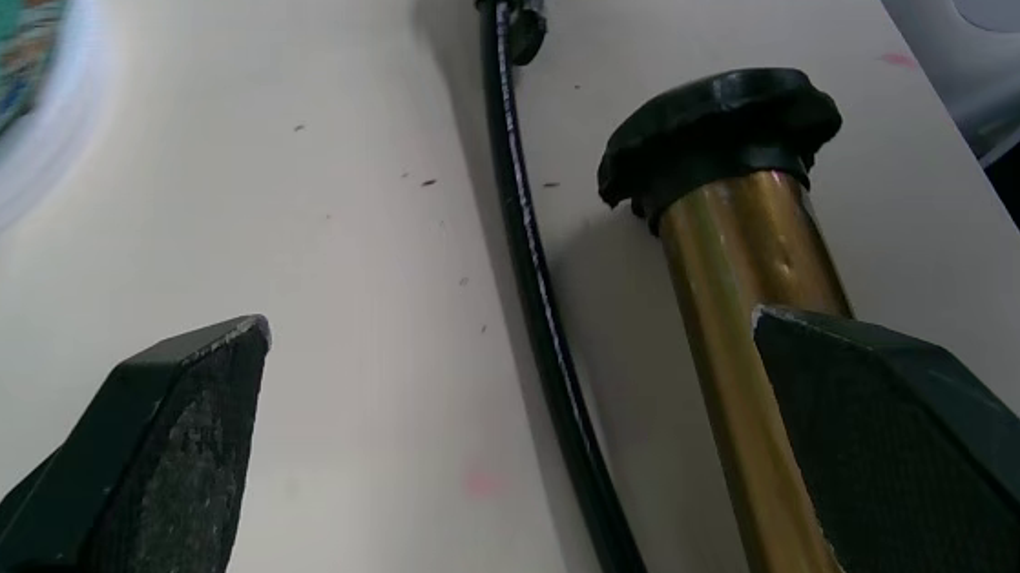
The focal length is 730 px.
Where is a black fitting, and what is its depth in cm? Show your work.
Position in the image: (738, 123)
Edge pixels: (600, 182), (834, 106)
Apparent size = √((834 - 600)² + (182 - 106)²) = 246 px
True size ≈ 4.6 cm
Depth = focal length · true size / apparent size = 730 · 4.6 / 246 = 13.7 cm
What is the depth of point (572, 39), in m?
0.187
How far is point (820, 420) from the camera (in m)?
0.084
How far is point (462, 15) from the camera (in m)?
0.189
